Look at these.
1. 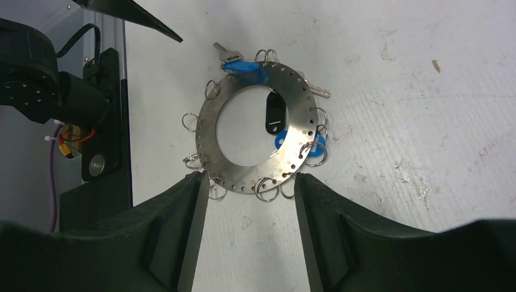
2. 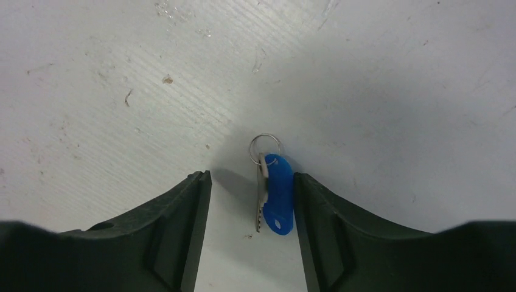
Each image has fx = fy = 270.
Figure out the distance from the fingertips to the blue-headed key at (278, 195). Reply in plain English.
Distance is 1.9 centimetres.
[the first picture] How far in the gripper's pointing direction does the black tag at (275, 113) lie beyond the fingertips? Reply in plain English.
Approximately 11.4 centimetres.
